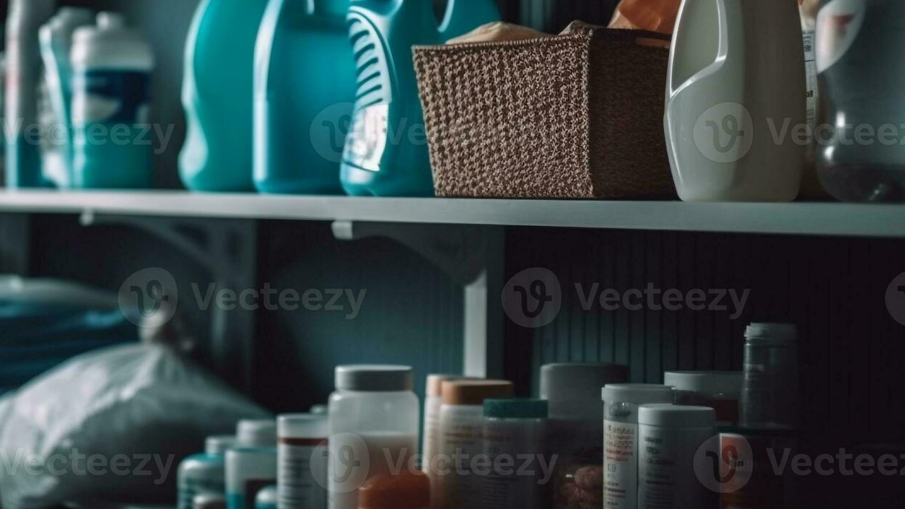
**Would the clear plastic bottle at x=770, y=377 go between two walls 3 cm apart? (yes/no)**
No

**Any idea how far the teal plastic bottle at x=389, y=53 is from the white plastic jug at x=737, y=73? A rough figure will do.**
45 cm

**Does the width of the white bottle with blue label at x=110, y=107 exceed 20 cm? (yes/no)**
No

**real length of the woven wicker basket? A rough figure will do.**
22 cm

